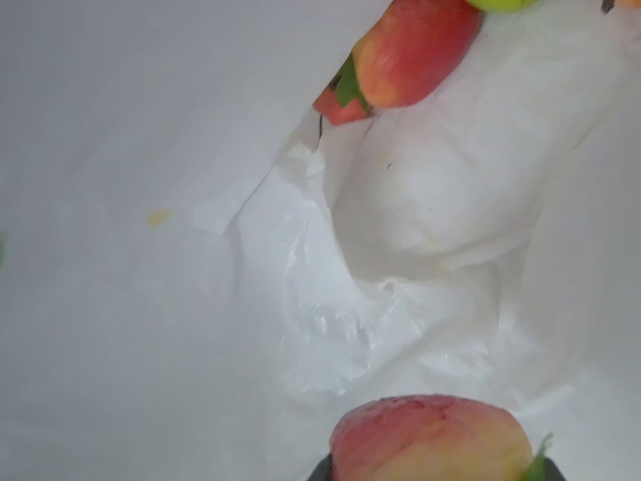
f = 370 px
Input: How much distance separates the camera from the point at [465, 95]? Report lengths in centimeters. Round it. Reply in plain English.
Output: The point at [465, 95] lies at roughly 19 centimeters from the camera.
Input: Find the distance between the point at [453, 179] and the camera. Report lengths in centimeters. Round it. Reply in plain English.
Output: The camera sees the point at [453, 179] at a depth of 19 centimeters.
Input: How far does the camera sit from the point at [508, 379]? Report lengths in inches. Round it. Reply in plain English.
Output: The camera is separated from the point at [508, 379] by 6 inches.
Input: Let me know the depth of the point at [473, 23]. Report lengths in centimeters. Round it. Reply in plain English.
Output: The camera is separated from the point at [473, 23] by 19 centimeters.
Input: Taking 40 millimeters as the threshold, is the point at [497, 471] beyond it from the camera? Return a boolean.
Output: True
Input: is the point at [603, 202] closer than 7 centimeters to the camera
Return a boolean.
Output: False
